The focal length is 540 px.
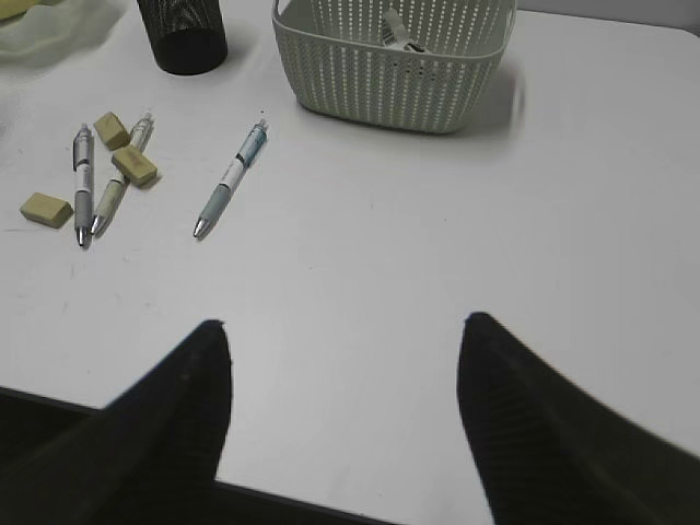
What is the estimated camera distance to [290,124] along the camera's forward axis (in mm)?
512

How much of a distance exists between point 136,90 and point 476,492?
476mm

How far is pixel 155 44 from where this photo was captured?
546 millimetres

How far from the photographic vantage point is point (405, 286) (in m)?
0.396

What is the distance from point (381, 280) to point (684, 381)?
20.9 cm

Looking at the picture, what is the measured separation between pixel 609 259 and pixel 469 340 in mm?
348

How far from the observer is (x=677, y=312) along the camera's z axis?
0.384 meters

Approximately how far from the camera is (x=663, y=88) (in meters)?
0.547

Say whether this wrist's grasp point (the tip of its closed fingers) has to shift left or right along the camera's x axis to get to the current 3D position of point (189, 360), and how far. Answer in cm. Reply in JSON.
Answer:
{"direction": "left", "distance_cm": 2.8}

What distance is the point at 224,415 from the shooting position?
0.113 meters

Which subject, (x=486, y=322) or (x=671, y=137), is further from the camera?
(x=671, y=137)

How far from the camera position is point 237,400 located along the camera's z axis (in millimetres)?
343

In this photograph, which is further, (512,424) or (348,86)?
(348,86)

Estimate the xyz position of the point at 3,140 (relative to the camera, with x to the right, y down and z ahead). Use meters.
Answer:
(-0.319, -0.093, 0.495)

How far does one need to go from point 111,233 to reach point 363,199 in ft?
0.669

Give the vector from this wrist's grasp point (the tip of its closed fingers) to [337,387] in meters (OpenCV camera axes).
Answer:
(-0.008, 0.069, 0.227)

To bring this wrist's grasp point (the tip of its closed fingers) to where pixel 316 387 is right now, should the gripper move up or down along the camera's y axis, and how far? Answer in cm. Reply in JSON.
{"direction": "down", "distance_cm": 6.9}

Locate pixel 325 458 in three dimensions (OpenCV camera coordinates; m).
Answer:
(-0.016, 0.129, 0.321)

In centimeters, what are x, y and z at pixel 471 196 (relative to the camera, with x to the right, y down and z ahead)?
(10.1, -3.9, 45.3)

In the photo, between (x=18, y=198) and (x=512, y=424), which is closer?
(x=512, y=424)

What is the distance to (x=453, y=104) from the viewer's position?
46.5 centimetres

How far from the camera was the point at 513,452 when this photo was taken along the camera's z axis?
9.0 cm

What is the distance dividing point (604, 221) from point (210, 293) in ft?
1.032

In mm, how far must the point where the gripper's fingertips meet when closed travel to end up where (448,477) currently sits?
231

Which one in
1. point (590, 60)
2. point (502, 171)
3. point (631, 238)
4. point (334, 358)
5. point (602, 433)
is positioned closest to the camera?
point (602, 433)

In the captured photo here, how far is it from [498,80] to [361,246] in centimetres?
26.2

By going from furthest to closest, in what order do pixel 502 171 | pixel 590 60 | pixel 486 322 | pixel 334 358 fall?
pixel 590 60 → pixel 502 171 → pixel 334 358 → pixel 486 322
